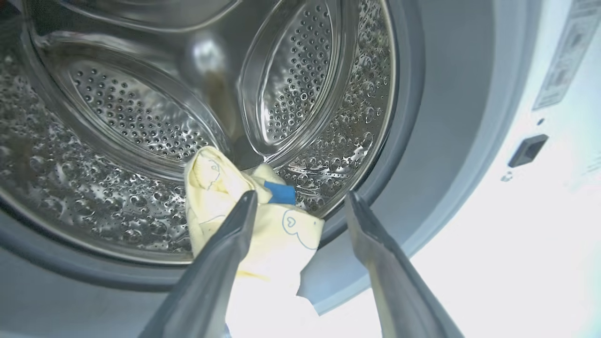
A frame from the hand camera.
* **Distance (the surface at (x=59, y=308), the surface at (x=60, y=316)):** 0.6 centimetres.
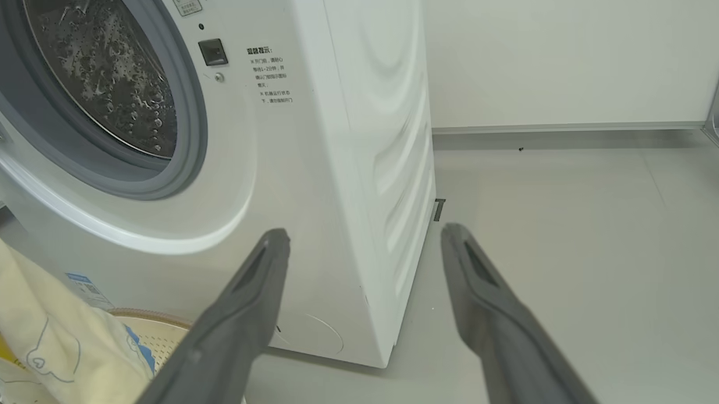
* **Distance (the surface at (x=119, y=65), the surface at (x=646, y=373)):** 84.6 centimetres.
